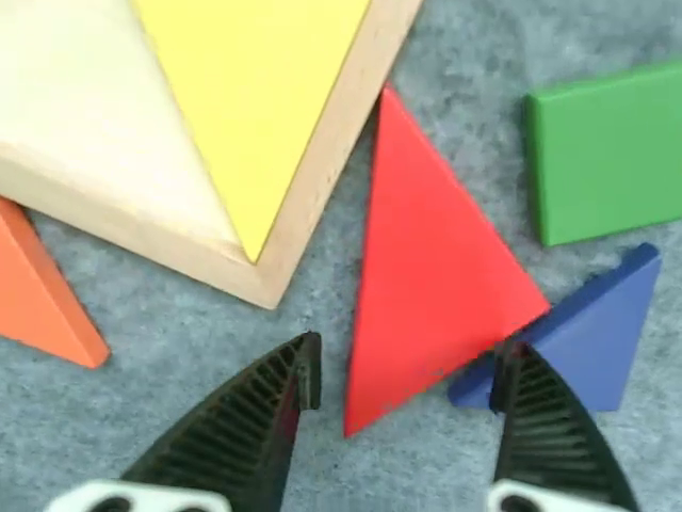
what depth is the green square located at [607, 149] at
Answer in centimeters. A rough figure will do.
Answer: approx. 10 cm
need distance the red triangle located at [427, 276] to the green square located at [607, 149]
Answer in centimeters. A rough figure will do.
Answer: approx. 5 cm
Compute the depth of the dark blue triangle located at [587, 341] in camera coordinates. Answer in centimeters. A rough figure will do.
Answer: approx. 12 cm
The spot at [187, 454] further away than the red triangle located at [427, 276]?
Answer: no
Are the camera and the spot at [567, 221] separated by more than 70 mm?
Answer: yes
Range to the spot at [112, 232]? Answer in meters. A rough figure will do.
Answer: approx. 0.12 m
